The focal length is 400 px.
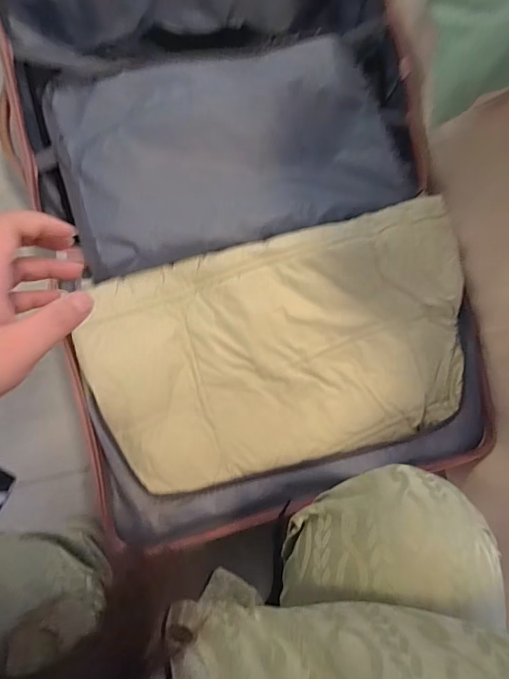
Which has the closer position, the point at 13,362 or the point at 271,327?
the point at 13,362

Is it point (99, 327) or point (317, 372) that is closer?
point (99, 327)

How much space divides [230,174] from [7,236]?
41.2cm

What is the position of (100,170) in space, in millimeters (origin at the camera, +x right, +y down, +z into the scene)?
(-217, -240, 594)

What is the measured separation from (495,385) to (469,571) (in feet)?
1.204

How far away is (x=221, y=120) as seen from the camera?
598mm

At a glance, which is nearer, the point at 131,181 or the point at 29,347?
the point at 29,347

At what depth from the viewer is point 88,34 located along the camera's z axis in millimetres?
721

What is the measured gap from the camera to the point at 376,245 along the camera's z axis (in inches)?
23.53

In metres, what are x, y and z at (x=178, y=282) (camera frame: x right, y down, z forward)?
(-0.112, -0.083, 0.608)

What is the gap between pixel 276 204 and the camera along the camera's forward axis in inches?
23.93

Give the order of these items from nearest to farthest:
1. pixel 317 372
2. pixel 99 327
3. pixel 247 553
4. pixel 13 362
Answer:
pixel 13 362
pixel 99 327
pixel 317 372
pixel 247 553

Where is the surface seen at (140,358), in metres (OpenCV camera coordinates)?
(-0.163, 0.028, 0.593)

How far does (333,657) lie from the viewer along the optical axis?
231 millimetres

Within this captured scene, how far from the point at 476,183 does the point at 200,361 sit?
47.4 cm

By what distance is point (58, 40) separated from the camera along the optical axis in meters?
0.712

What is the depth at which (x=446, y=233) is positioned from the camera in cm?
60.2

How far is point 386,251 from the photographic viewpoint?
0.599m

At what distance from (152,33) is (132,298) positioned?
48.5 cm

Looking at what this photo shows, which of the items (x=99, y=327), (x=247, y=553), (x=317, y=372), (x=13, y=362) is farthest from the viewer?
(x=247, y=553)

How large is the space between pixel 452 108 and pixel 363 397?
412 mm

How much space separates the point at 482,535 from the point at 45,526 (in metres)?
0.627

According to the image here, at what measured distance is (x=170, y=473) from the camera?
0.608m
